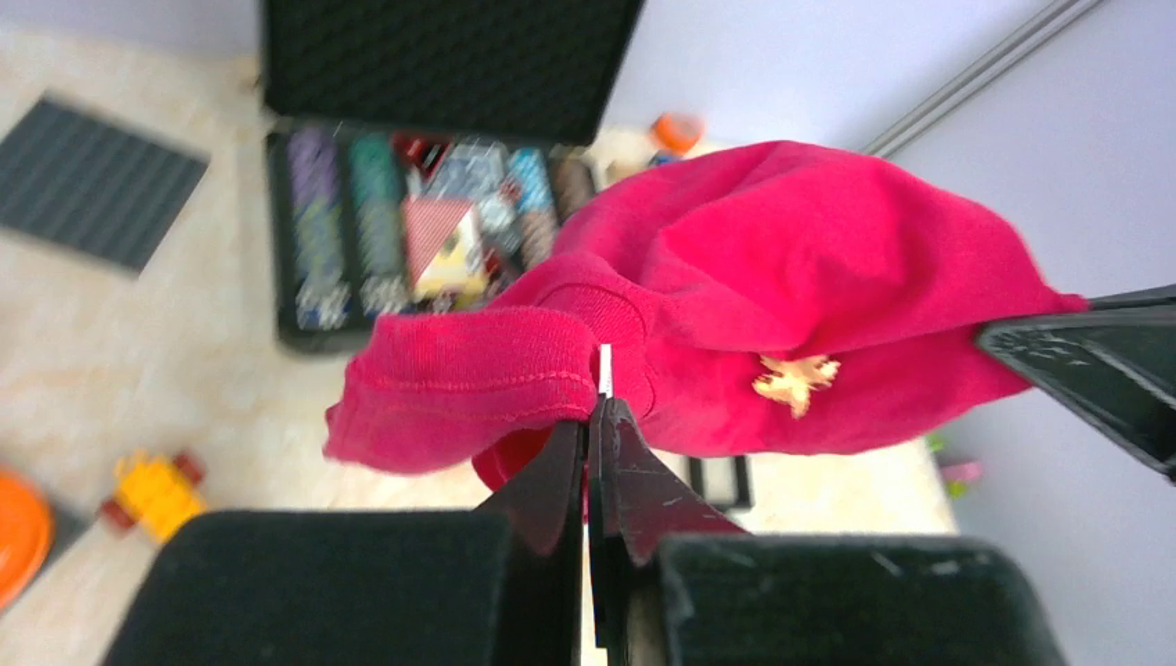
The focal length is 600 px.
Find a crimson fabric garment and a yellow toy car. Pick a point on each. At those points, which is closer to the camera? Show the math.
Crimson fabric garment: at (781, 250), depth ≈ 24.6 cm
Yellow toy car: at (157, 500), depth ≈ 41.8 cm
Comparison: 24.6 < 41.8
Closer to the camera: crimson fabric garment
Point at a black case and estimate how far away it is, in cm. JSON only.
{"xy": [495, 70], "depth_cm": 57.3}
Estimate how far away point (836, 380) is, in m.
0.268
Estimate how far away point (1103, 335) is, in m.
0.229
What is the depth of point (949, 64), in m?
0.812
